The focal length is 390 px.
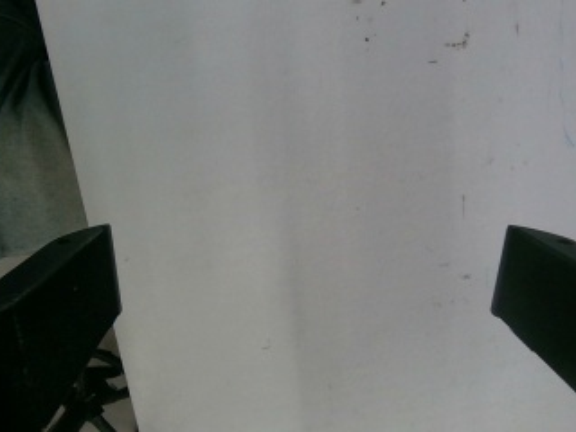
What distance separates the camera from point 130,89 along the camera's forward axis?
0.228 meters

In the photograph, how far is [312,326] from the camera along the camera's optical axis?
26.3 centimetres

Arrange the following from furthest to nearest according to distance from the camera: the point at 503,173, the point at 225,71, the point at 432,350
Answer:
the point at 432,350, the point at 503,173, the point at 225,71

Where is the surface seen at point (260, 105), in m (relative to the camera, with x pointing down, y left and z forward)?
(-0.066, 0.017, 0.234)

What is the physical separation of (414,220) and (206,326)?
153 millimetres

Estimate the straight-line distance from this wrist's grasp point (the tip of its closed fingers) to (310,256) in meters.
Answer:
0.142

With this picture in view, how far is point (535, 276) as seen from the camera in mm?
87

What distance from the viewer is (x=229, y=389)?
0.269m

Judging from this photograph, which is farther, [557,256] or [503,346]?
[503,346]

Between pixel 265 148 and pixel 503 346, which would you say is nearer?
pixel 265 148

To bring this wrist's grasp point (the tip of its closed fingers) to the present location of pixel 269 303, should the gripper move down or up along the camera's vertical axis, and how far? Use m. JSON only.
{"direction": "down", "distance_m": 0.051}

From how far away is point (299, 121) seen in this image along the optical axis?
23.7 centimetres

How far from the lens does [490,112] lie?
24.1 cm

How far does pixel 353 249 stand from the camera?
254 millimetres

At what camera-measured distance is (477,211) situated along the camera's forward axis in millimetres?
253

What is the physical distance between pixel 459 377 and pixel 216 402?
0.554 ft

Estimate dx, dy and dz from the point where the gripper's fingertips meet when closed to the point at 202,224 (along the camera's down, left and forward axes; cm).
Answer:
(-0.1, 5.7, 13.3)

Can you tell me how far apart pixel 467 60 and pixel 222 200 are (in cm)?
16.8

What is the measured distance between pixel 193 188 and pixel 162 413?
0.162 m

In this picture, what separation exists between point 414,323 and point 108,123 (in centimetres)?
23.4

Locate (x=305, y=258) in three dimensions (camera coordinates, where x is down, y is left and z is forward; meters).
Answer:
(0.027, -0.011, 0.253)

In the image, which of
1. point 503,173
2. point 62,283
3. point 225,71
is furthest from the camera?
point 503,173

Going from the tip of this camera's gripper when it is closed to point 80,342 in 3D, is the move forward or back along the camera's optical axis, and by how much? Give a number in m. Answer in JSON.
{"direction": "back", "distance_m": 0.037}

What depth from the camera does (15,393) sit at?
2.33 inches

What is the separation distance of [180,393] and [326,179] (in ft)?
0.583

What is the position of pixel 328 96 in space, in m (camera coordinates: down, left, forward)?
(-0.071, -0.024, 0.235)
